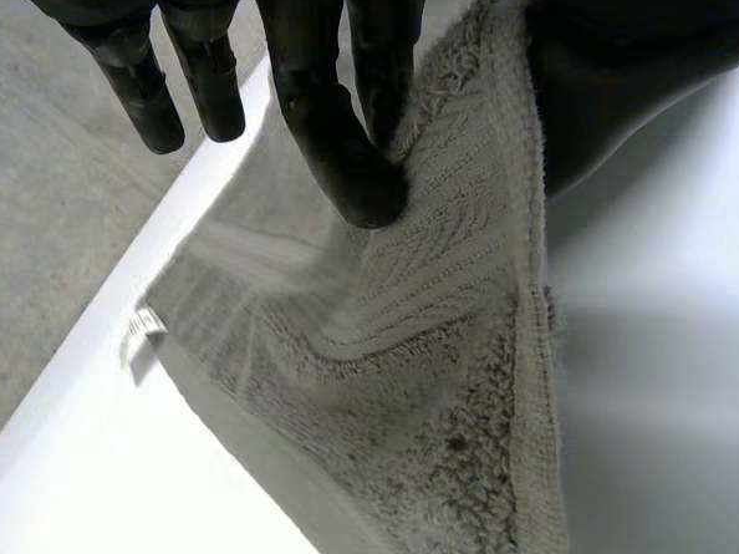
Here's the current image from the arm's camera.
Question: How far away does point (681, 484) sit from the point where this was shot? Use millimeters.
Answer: 102

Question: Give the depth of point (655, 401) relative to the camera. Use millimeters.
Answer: 114

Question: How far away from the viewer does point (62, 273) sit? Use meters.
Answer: 0.569

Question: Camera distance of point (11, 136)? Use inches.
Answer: 21.1

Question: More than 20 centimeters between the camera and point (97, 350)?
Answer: Yes

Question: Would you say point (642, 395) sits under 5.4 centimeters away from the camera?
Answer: No

